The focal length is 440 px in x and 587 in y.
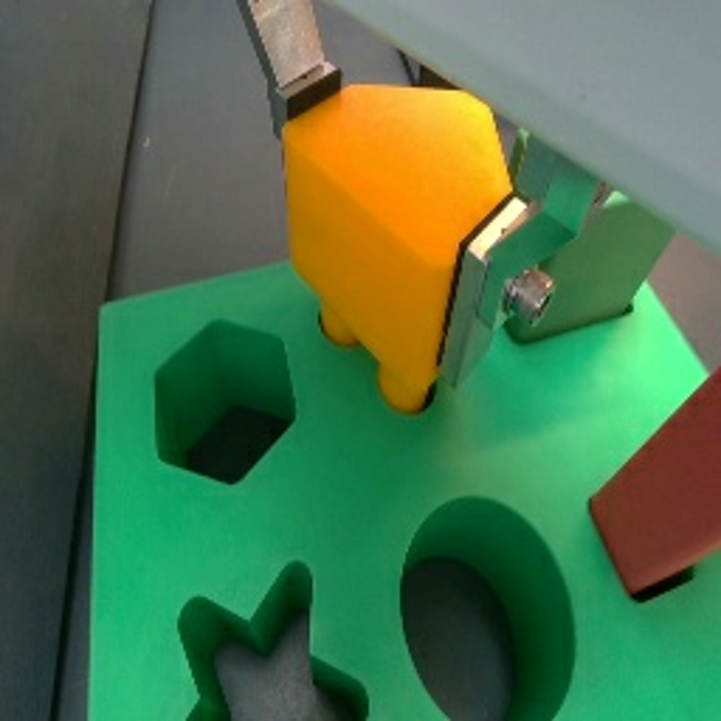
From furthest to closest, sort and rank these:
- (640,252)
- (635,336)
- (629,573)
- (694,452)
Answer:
(635,336) > (640,252) > (629,573) > (694,452)

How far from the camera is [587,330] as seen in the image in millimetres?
182

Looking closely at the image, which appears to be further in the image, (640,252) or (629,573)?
(640,252)

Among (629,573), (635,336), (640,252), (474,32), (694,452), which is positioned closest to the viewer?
(474,32)

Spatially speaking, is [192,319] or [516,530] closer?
[516,530]

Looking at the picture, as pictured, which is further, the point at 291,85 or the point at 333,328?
the point at 333,328

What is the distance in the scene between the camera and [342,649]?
0.410 feet

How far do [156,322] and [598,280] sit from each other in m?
0.169

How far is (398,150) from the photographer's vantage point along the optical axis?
128 mm

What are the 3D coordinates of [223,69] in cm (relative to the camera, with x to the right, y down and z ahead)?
(-10.0, -17.2, 34.0)

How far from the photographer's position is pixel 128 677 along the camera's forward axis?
11.9 cm

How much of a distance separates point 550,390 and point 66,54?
11.70 inches

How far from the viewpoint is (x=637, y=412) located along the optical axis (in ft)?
0.544

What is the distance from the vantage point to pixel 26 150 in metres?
0.215

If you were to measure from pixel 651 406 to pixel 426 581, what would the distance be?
0.101m

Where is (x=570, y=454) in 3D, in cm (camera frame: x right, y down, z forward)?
(7.8, 2.4, 15.6)

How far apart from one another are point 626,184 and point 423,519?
100 millimetres

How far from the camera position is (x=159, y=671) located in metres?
0.120

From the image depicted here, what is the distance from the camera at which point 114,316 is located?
0.559 feet

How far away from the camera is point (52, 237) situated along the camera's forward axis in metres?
0.211

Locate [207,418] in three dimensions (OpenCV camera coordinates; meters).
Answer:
(-0.066, 0.019, 0.200)

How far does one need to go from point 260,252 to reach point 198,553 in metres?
0.155

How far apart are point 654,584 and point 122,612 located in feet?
0.540
